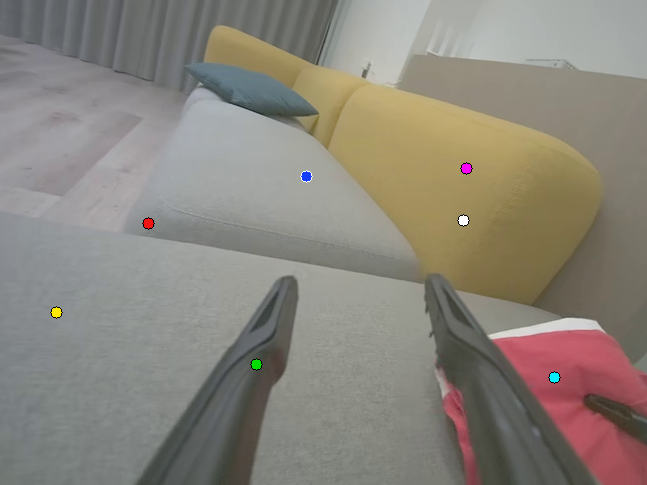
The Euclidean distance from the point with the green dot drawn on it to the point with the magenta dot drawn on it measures 74.9 cm.
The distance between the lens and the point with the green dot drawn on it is 7.3 cm.
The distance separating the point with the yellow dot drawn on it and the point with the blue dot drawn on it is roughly 63.1 cm.
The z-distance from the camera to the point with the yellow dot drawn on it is 24.2 cm.
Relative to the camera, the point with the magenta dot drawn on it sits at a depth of 71.5 cm.
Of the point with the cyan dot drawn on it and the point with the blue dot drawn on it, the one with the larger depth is the point with the blue dot drawn on it.
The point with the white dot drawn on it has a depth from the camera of 68.6 cm.
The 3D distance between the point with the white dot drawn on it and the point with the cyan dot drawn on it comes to 48.9 cm.
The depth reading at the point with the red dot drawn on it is 53.5 cm.
